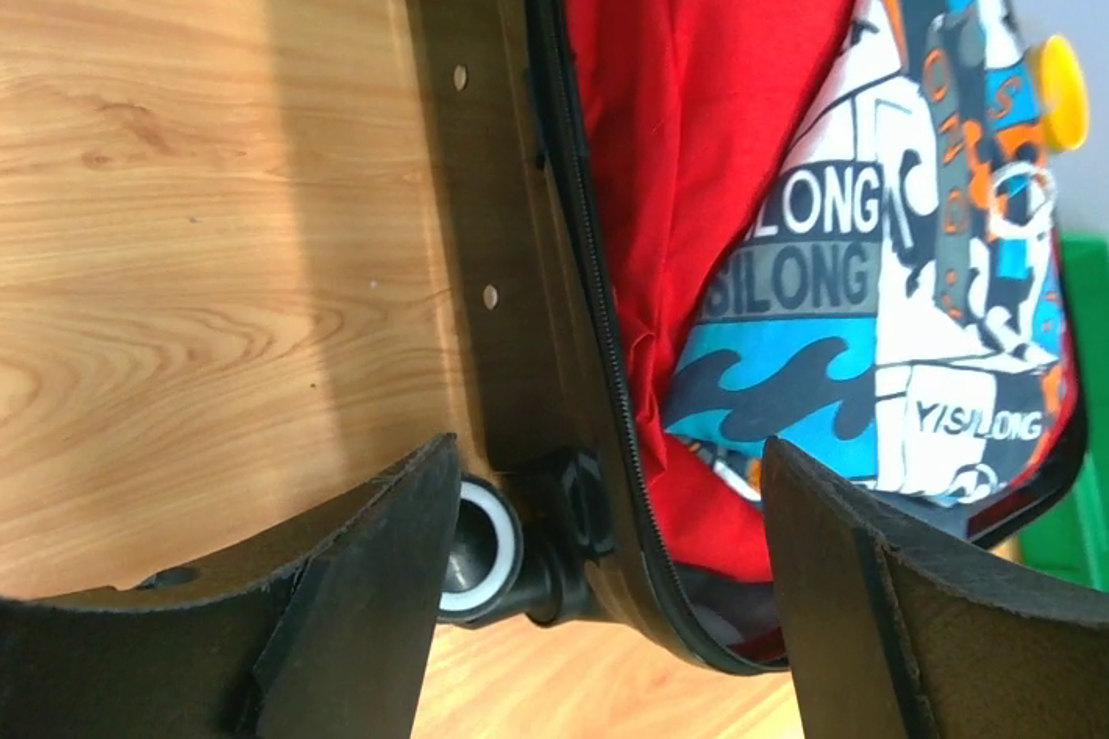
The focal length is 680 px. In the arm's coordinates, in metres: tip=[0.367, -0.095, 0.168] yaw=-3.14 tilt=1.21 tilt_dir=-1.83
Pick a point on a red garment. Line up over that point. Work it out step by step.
Red garment: pixel (702, 63)
Spot straight below the gripper: (383, 485)
Error right in the picture: about 0.039 m
Error up in the picture: about 0.123 m
Picture right, in the arm's axes = (cos(yaw), sin(yaw)) = (cos(-3.14), sin(-3.14)) = (-1.000, -0.002)
Picture up, in the arm's axes = (-sin(yaw), cos(yaw)) = (0.002, -1.000)
Move = error right * picture right + error up * picture up = 0.039 * (-1.000, -0.002) + 0.123 * (0.002, -1.000) = (-0.039, -0.123) m
Target = tip + move = (0.367, -0.095) + (-0.039, -0.123) = (0.328, -0.218) m
Length of the move = sqrt((-0.039)^2 + (-0.123)^2) = 0.129 m
Already lined up (within 0.02 m)? 0.129 >= 0.02, so no
